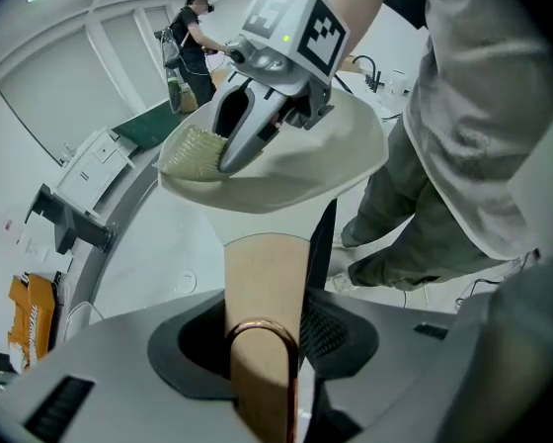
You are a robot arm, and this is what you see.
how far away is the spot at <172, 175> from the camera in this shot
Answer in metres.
0.131 metres

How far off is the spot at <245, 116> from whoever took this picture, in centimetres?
12.4 centimetres

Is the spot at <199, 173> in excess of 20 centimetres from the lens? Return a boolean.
False

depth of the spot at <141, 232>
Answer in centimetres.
26.0 centimetres

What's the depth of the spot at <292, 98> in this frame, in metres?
0.116 metres

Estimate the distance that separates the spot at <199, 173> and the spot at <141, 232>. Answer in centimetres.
26.2 centimetres

